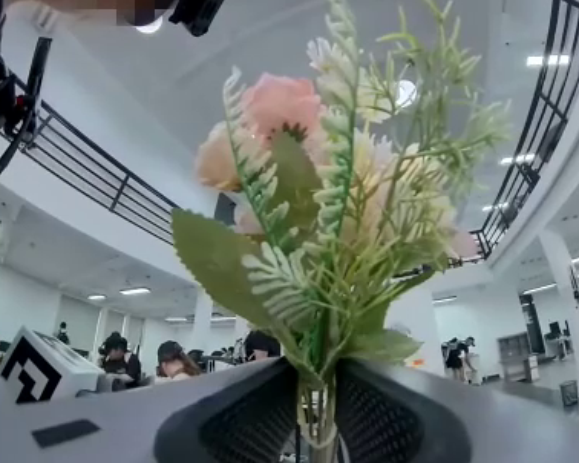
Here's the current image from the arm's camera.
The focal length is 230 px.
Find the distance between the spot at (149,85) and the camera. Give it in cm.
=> 415.2 centimeters
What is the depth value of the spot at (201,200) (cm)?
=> 512.4 centimeters
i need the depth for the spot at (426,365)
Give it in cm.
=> 272.6 centimeters
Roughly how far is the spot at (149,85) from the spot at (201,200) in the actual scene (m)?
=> 2.751 meters
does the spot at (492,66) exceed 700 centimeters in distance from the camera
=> no
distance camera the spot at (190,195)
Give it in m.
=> 4.875 meters
